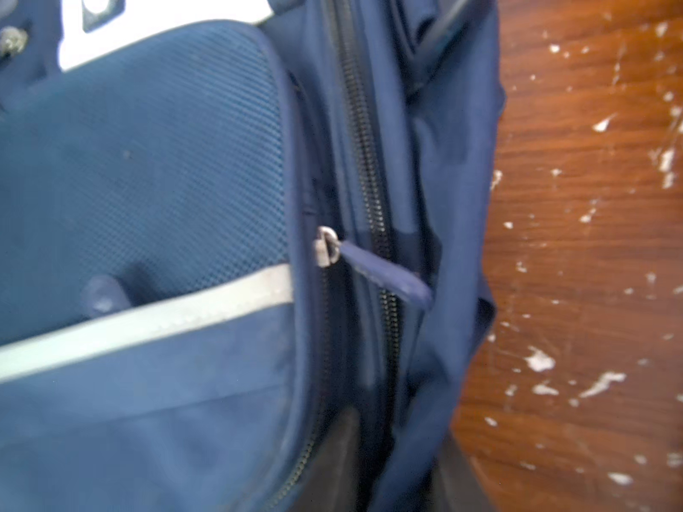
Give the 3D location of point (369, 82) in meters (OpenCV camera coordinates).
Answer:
(0.009, -0.051, 0.090)

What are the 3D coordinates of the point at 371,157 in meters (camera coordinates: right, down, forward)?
(0.010, -0.029, 0.091)

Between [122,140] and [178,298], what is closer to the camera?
[178,298]

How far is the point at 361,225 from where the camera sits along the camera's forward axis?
0.092 meters

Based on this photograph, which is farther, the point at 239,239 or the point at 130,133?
the point at 130,133

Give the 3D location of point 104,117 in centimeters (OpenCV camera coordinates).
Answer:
(-8.8, -4.8, 11.5)

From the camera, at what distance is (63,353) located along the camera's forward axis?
10.1 centimetres

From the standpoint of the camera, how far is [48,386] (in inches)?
4.07

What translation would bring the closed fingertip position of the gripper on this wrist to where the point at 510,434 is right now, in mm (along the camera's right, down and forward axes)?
(58, 17, 14)

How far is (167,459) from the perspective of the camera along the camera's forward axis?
0.091 metres

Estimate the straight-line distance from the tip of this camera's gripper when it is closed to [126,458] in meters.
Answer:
0.077

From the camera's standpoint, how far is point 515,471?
106 millimetres

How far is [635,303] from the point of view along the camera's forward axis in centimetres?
9.6

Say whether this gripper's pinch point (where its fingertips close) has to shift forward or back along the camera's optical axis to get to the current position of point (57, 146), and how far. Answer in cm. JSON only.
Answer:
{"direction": "forward", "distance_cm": 2.9}

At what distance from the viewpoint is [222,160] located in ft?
0.301

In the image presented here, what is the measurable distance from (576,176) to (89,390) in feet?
0.615

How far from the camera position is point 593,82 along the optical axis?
0.107 metres

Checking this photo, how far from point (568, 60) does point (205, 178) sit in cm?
14.9

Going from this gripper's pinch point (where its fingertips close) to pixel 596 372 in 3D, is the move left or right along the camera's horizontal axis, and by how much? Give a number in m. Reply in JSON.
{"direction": "right", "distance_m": 0.086}

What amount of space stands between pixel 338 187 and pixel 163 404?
81mm

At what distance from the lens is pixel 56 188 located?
0.398 ft

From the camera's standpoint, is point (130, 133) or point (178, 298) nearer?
point (178, 298)

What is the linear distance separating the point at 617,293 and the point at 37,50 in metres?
0.282

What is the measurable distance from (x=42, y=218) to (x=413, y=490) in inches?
6.24

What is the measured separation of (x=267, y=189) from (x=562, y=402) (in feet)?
0.421
